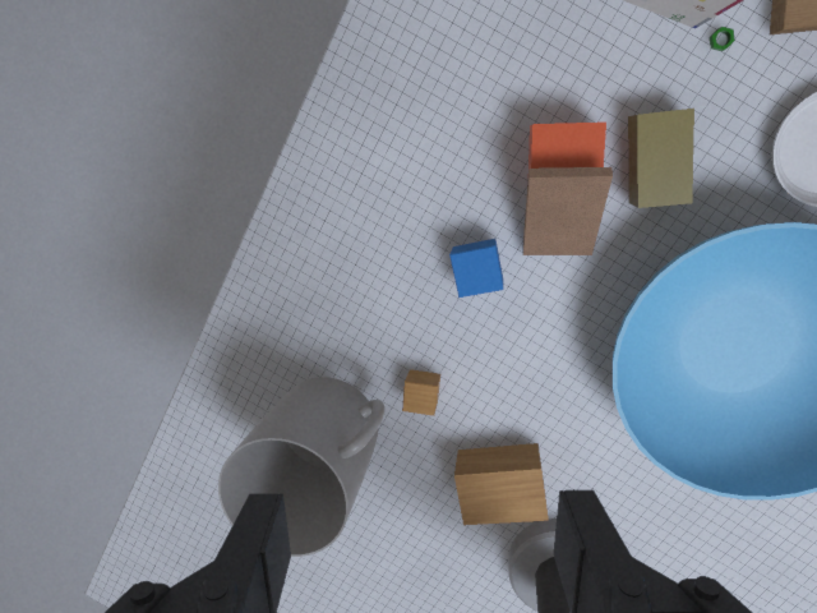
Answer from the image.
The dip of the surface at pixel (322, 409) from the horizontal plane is 89°.
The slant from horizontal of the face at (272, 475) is 89°.
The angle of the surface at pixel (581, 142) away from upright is 90°.
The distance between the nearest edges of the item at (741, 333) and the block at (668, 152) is 2.7 centimetres.
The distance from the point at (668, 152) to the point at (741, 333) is 15.2 centimetres.
